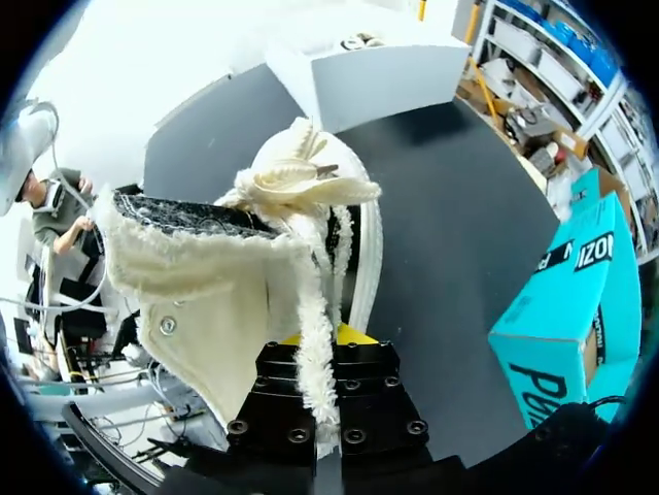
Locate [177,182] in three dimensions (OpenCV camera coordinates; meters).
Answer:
(-0.291, -0.120, 0.331)

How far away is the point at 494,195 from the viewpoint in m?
0.26

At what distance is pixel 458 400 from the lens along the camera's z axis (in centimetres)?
18.8

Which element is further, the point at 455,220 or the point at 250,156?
the point at 250,156

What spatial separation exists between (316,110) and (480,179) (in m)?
0.27

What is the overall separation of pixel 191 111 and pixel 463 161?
24.65 inches

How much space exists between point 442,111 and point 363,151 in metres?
0.20

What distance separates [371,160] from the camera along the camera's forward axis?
0.29m

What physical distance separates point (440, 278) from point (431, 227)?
0.07 m

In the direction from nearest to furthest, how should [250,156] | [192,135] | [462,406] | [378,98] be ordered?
[462,406]
[378,98]
[250,156]
[192,135]

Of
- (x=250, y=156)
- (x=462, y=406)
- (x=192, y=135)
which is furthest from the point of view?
(x=192, y=135)

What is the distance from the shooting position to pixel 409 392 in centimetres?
20.3

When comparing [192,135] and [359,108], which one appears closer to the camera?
[359,108]

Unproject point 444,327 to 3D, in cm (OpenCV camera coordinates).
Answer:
(13.7, 9.9, 22.1)

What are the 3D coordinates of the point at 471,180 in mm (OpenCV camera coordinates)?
(214, -96, 270)

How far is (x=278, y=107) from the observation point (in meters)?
0.35

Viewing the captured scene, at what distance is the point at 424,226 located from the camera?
10.19 inches

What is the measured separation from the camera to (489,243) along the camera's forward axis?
24.1 centimetres

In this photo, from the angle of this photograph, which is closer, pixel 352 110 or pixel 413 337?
pixel 413 337

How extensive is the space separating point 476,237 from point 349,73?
271 millimetres

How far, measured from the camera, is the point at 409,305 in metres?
0.23

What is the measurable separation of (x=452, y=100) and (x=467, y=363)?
1.535 feet

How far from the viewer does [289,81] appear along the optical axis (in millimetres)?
314
